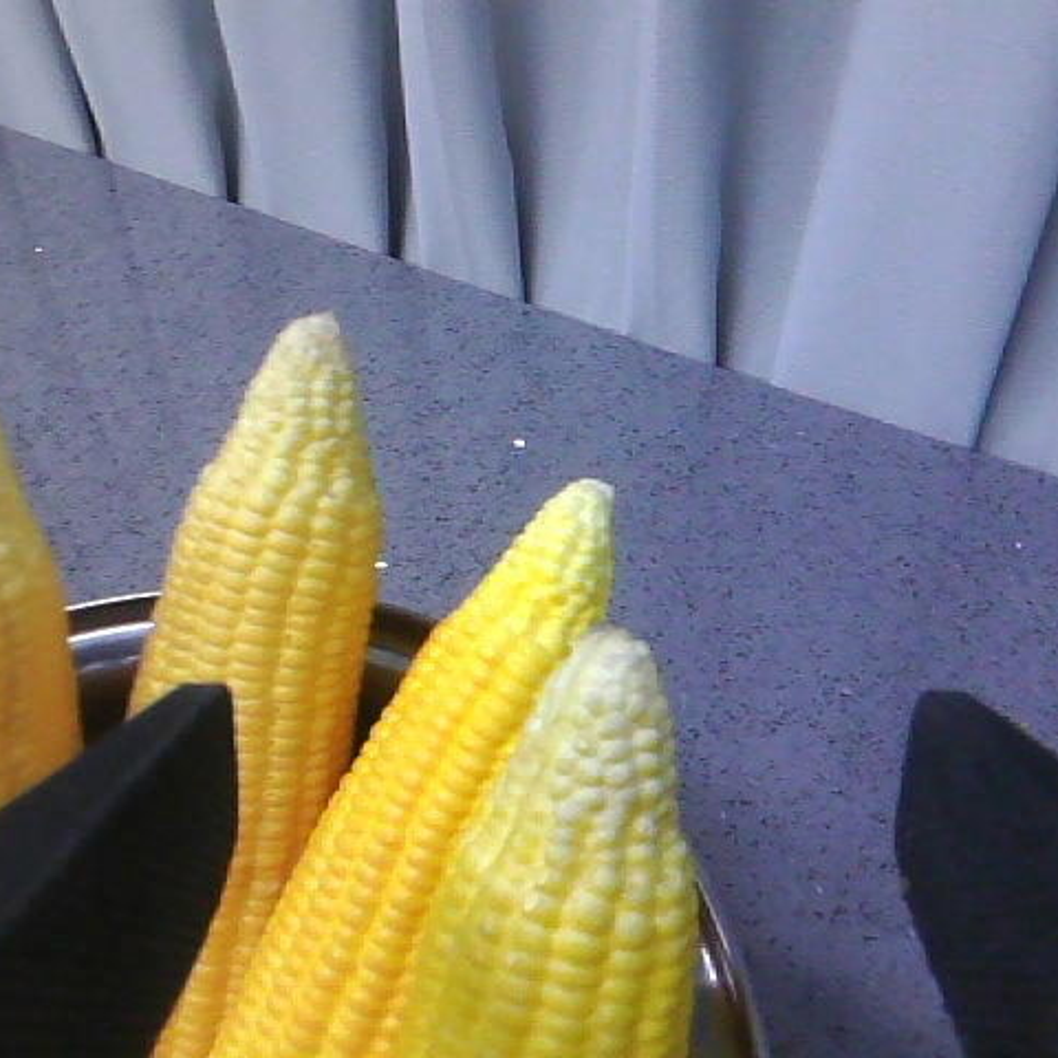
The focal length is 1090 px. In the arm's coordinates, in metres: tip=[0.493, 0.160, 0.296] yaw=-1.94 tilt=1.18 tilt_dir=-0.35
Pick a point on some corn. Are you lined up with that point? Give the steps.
Corn: pixel (263, 611)
Spot straight below the gripper: (590, 938)
Gap right in the picture ≈ -0.061 m
Gap up in the picture ≈ 0.070 m
Picture right, in the arm's axes = (cos(yaw), sin(yaw)) = (cos(-1.94), sin(-1.94)) = (-0.361, -0.933)
Picture up, in the arm's axes = (-sin(yaw), cos(yaw)) = (0.933, -0.361)
Move = gap right · picture right + gap up · picture up = -0.061 · (-0.361, -0.933) + 0.070 · (0.933, -0.361) = (0.087, 0.032) m
New position = tip + move = (0.493, 0.160) + (0.087, 0.032) = (0.580, 0.192) m
Length of the move = √(0.087² + 0.032²) = 0.093 m
Lined up (within 0.02 m)? 0.093 ≥ 0.02, so no
